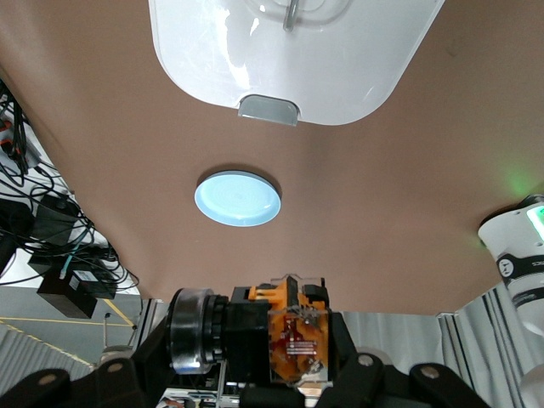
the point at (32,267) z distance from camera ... 0.95 m
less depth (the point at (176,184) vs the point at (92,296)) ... the point at (176,184)
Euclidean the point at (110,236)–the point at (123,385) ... 0.87 m
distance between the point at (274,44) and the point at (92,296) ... 1.13 m
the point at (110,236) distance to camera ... 0.87 m
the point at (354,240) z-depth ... 0.83 m
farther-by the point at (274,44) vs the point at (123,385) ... 0.19 m
